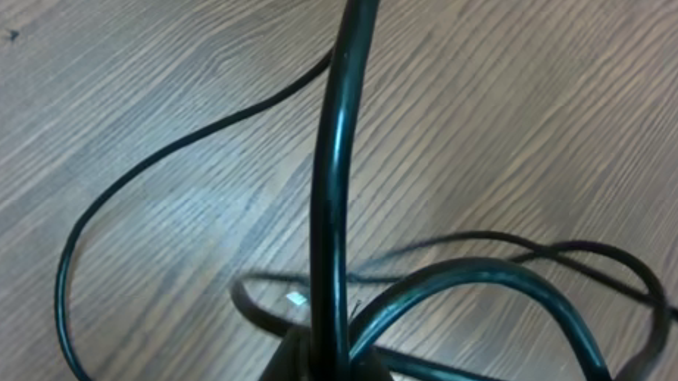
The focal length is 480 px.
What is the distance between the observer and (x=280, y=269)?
0.32 metres

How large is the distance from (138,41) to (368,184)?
0.614 feet

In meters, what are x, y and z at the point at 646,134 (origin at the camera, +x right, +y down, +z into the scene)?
(0.282, -0.051, 0.437)

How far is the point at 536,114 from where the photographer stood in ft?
1.33

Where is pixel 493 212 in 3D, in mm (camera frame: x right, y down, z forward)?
(121, 17, 377)

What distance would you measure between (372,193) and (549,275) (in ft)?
0.53

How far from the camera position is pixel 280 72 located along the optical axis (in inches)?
13.62

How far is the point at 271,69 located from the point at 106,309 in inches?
7.59

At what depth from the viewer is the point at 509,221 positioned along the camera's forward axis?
0.38 metres

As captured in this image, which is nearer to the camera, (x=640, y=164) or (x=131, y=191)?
(x=131, y=191)

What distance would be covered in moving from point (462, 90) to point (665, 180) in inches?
8.48

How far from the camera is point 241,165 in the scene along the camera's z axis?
1.074ft

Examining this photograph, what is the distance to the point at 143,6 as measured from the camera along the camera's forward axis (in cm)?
32.5

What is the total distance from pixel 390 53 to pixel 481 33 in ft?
0.29

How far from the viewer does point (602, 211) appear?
16.08 inches

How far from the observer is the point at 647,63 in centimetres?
45.3

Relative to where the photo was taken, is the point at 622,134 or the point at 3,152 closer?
the point at 3,152

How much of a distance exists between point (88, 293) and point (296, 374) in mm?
263

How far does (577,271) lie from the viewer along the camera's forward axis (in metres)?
0.39

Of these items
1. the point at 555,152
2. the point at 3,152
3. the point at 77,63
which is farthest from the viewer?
the point at 555,152

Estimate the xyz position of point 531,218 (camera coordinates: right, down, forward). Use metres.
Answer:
(0.155, 0.023, 0.387)

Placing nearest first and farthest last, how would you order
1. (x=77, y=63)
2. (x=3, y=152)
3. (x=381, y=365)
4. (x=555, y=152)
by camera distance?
(x=381, y=365) → (x=3, y=152) → (x=77, y=63) → (x=555, y=152)

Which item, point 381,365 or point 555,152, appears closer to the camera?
point 381,365
